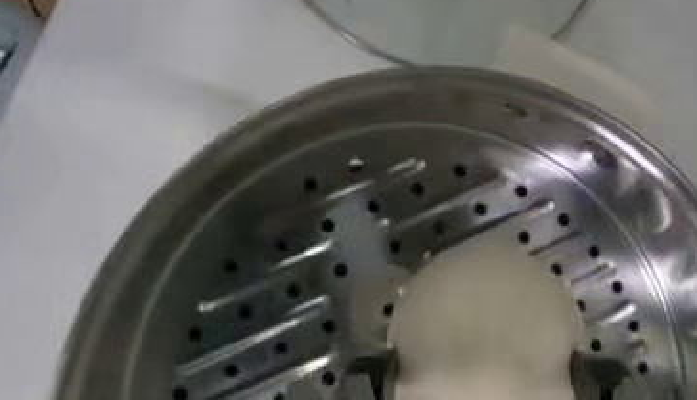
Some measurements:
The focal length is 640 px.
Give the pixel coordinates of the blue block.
I'd need a view that shows the blue block, and this one doesn't.
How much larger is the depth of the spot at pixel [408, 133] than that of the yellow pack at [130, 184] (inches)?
This photo doesn't show any yellow pack.
Where in the image do you see a bun, and how far from the camera (in inches)?
[485, 343], 8.6 inches
